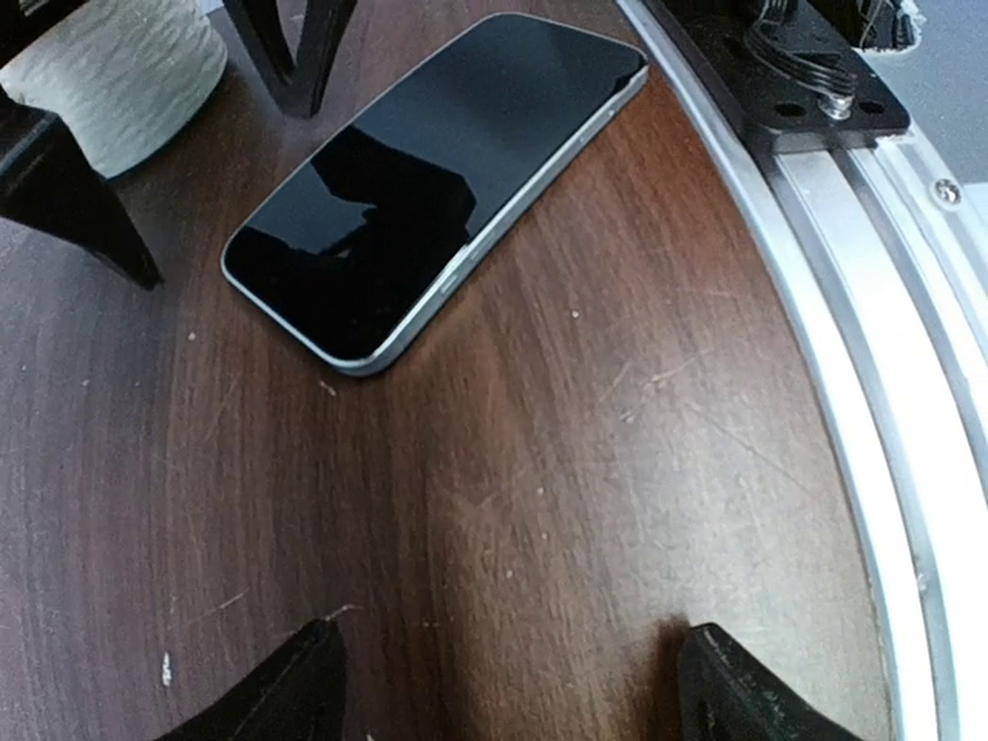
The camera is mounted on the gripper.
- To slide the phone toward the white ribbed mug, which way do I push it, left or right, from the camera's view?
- left
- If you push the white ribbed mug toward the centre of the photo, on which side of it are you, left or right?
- left
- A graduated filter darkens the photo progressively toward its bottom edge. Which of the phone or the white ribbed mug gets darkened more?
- the phone
